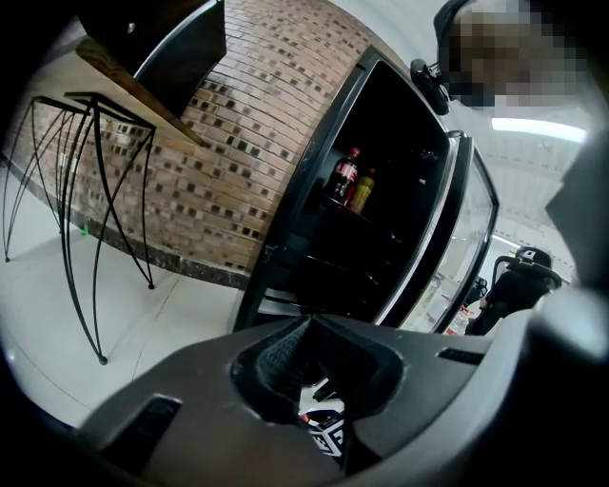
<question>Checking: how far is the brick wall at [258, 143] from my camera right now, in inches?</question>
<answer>26.1in</answer>
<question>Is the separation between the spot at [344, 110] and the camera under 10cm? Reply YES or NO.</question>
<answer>NO</answer>
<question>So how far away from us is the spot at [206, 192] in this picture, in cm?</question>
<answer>64.6cm</answer>
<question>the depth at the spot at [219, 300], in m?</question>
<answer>0.713m</answer>
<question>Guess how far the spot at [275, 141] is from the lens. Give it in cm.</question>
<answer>69.1cm</answer>
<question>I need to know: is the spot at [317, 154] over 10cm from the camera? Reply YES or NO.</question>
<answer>YES</answer>
